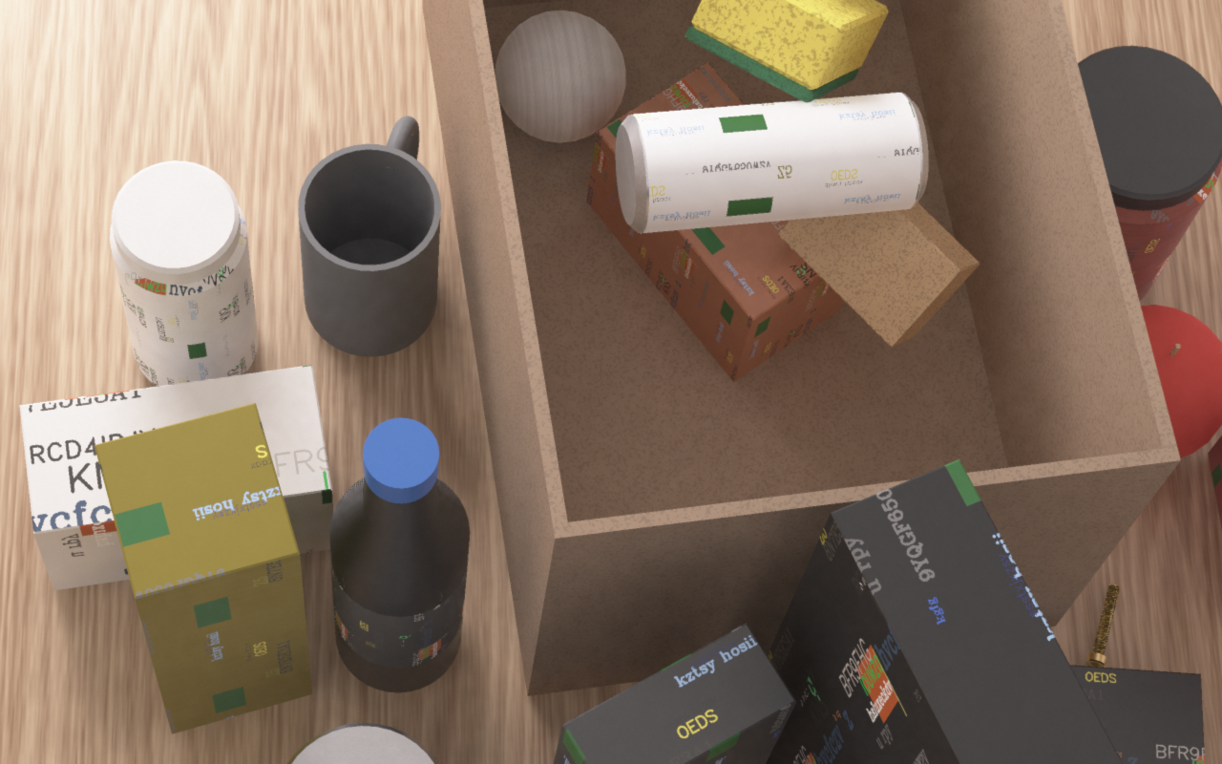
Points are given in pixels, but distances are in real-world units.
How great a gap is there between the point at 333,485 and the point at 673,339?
186mm

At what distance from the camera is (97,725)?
1225 millimetres

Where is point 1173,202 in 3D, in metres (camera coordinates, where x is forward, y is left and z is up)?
(1.231, -0.263, 0.084)

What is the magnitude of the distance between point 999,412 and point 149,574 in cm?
46.6

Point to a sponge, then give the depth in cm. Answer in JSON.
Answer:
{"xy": [790, 39], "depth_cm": 117.4}

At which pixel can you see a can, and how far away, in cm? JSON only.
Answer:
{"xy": [770, 162], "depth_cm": 116.1}

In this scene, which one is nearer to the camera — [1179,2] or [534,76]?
[534,76]

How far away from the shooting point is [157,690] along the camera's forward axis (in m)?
1.233

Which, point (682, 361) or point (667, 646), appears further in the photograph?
point (682, 361)

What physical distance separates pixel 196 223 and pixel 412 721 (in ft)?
0.839

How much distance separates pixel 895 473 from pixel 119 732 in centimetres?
39.5

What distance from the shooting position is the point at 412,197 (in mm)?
1272

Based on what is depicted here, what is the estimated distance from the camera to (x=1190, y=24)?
4.671 ft

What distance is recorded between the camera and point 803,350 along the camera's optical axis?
4.349 ft

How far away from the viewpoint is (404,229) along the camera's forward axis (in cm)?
131.1

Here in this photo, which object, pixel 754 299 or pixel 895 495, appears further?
pixel 754 299

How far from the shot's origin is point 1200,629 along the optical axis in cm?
128.7

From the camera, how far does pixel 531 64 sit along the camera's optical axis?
1.309 metres

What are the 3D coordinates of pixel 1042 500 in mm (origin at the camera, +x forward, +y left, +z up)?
(1100, -180, -50)
